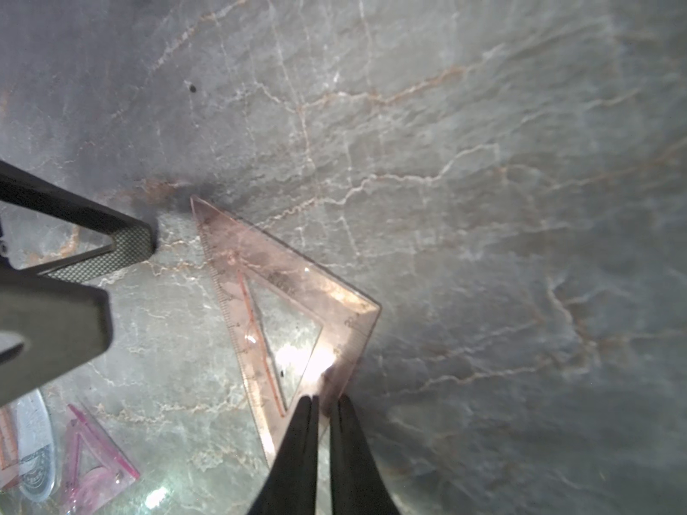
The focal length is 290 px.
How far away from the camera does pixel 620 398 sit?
0.242ft

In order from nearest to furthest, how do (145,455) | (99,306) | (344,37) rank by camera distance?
(99,306) < (344,37) < (145,455)

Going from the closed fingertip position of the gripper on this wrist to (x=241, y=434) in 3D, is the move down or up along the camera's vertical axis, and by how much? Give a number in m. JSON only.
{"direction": "down", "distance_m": 0.021}

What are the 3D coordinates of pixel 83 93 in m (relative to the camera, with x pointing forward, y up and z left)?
(0.139, 0.081, 0.137)

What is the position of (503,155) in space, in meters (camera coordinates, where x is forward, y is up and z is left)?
(0.077, 0.025, -0.041)

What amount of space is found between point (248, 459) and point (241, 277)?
7.2 cm

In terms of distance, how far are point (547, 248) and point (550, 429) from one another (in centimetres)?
4.4

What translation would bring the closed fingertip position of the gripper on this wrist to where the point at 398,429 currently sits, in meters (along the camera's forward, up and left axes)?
(-0.002, -0.002, -0.024)

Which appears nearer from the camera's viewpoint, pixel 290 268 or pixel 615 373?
pixel 615 373

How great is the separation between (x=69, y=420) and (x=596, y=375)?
273 millimetres

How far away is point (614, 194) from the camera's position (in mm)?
71

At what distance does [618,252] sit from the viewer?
7.2 centimetres

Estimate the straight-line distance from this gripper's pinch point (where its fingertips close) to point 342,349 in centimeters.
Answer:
2.1

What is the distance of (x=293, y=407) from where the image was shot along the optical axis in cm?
10.9

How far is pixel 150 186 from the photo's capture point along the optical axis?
12.7 centimetres

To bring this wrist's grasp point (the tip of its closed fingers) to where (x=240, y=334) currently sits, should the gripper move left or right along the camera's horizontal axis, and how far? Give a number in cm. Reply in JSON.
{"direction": "left", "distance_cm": 3.4}

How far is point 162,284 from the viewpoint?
130mm

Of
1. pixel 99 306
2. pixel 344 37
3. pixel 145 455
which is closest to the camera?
pixel 99 306

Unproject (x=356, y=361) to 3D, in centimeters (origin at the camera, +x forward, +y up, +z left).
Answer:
(9.7, -3.2, -0.4)

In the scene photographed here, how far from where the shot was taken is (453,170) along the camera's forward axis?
0.269ft

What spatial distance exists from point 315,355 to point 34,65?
231mm

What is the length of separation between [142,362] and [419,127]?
0.529 feet

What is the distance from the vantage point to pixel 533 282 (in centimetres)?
7.8

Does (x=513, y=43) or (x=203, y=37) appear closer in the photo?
(x=513, y=43)

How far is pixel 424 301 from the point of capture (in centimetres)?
8.8
